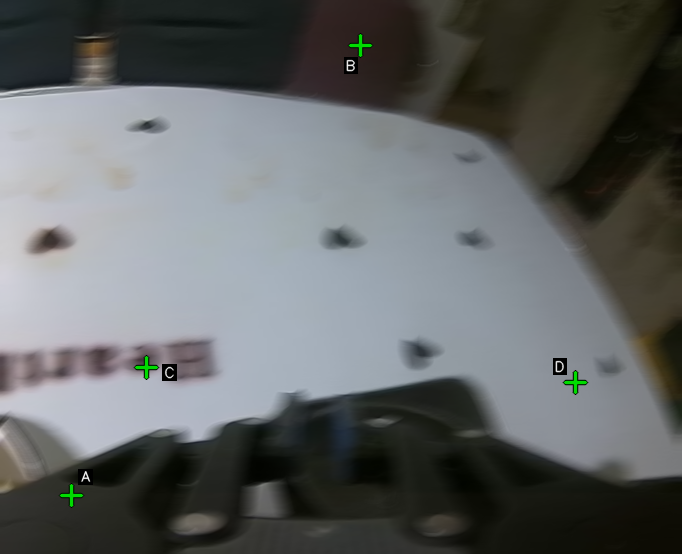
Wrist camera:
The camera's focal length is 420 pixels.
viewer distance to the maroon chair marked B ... 1.591 m
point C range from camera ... 0.212 m
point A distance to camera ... 0.056 m
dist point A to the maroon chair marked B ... 1.857 m
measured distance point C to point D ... 0.355 m
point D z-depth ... 0.336 m
